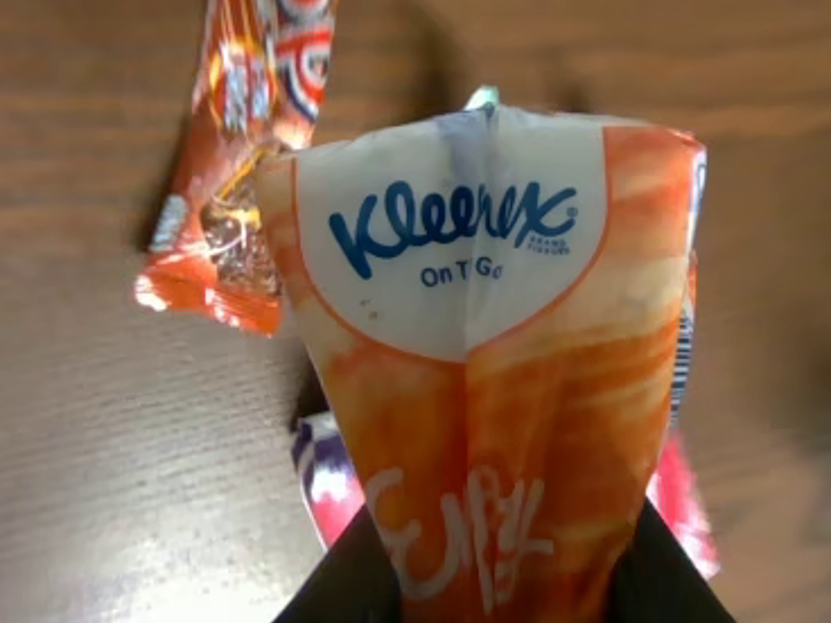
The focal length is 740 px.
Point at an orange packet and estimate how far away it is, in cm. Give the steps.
Pixel: (206, 276)
Endpoints: (200, 71), (322, 94)
Size in pixels = √((322 − 200)² + (94 − 71)²) = 124 px
Physical size ≈ 4.1 cm
Distance = focal length × physical size ÷ size in pixels = 740 × 4.1 ÷ 124 = 24.5 cm
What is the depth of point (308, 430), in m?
0.262
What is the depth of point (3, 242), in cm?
22.9
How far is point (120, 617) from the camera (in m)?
0.253
